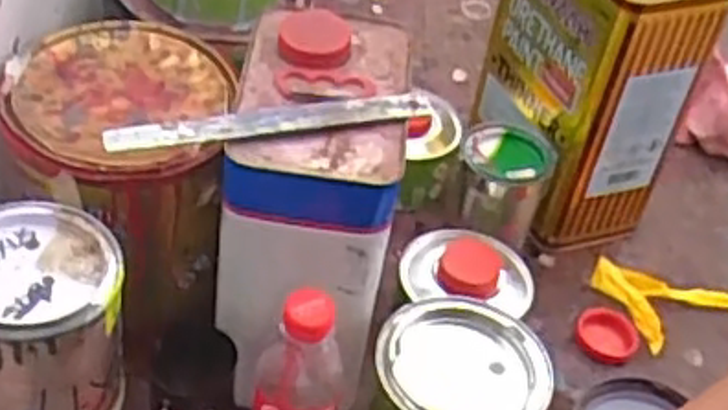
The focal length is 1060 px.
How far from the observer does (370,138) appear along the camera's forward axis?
63.5 centimetres

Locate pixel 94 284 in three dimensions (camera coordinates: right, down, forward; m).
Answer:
(-0.147, 0.043, 0.570)

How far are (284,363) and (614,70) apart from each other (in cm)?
34.4

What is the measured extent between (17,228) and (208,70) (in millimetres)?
203

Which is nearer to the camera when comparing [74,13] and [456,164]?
[74,13]

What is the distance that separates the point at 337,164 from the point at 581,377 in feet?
1.065

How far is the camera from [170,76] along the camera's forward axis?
743 millimetres

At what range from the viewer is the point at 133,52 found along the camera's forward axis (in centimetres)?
75.6

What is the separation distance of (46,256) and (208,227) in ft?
0.470

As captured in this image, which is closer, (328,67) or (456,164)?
(328,67)

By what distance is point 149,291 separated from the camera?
28.73 inches

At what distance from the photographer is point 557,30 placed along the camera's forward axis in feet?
2.812

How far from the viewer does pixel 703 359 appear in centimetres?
86.8

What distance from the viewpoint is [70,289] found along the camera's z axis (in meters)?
0.567

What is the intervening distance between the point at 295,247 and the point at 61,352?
0.159m

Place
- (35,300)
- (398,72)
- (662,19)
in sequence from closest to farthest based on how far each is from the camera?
(35,300)
(398,72)
(662,19)

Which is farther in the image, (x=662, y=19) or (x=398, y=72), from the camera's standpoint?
(x=662, y=19)

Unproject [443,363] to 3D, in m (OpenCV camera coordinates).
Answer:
(0.050, 0.100, 0.679)

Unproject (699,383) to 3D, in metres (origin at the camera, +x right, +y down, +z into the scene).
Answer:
(0.256, 0.137, 0.844)

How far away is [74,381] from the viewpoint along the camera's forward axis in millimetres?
574

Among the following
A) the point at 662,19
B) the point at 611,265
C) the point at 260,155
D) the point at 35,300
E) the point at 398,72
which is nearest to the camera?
the point at 35,300

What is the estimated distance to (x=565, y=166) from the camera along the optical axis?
892 mm

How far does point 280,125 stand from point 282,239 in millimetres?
69
